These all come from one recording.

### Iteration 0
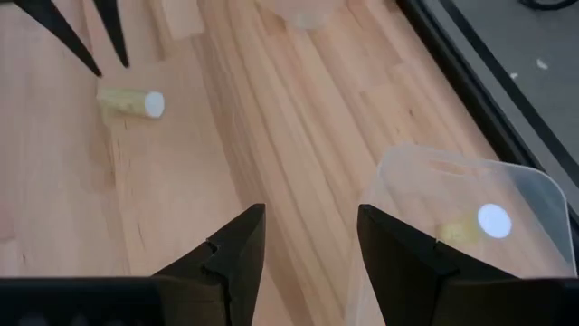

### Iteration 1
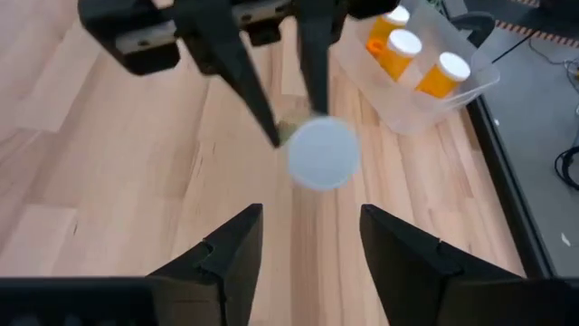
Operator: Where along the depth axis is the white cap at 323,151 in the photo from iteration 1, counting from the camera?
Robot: Approximately 10.7 cm
